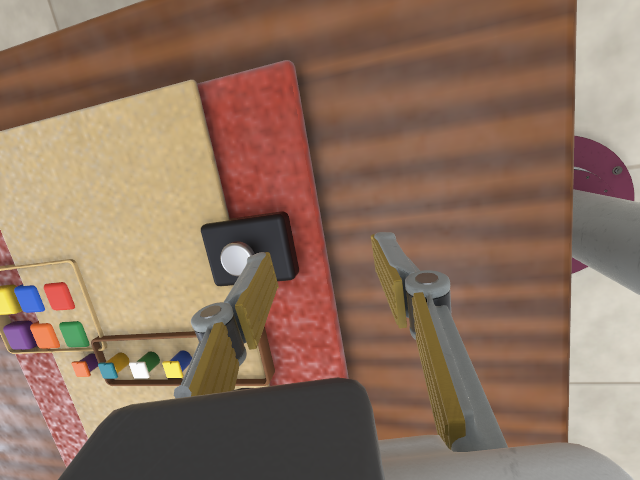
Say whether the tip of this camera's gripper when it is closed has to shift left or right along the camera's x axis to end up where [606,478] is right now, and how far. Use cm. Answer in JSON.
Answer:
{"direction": "right", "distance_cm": 3.4}

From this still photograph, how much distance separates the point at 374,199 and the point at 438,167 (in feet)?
0.28

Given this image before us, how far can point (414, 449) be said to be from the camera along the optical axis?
52 mm

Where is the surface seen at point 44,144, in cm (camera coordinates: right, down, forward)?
(-38.8, -13.4, 44.0)

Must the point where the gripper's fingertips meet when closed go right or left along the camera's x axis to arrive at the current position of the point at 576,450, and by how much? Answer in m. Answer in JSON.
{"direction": "right", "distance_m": 0.034}

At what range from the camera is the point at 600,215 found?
680mm

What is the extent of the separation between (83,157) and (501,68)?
53.8 centimetres

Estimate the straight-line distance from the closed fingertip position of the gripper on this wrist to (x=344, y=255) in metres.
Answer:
0.27

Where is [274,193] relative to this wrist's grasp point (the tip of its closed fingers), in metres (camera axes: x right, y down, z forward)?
(-0.061, -0.079, 0.233)

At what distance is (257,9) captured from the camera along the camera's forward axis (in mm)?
374

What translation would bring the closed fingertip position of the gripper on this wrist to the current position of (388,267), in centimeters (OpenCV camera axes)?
(2.9, -0.7, -3.2)

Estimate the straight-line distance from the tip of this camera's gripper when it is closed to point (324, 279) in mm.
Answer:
254

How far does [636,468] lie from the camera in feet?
4.10

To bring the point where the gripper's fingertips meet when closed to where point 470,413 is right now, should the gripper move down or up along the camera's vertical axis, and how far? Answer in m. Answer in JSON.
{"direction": "down", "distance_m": 0.019}

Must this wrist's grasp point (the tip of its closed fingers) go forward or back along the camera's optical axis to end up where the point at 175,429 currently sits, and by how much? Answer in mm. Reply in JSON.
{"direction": "back", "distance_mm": 140}

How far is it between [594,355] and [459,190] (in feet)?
4.12

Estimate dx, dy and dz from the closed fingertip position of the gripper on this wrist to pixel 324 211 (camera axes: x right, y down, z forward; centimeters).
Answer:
(0.5, -5.8, 25.2)

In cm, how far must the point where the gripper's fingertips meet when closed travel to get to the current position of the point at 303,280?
26.2

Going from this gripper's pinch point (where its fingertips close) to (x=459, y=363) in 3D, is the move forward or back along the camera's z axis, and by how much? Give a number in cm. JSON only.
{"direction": "back", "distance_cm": 8.2}

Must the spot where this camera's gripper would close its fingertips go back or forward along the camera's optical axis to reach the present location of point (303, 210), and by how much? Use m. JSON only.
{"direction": "forward", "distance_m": 0.232}
